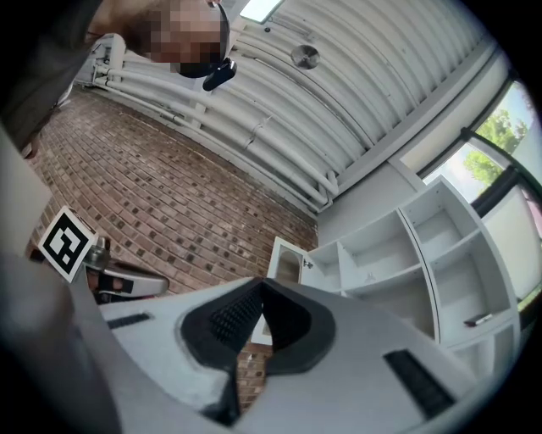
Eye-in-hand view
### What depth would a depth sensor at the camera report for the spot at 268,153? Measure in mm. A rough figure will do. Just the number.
1092

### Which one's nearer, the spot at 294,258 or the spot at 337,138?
spot at 294,258

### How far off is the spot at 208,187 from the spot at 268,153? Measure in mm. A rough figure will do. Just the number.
600

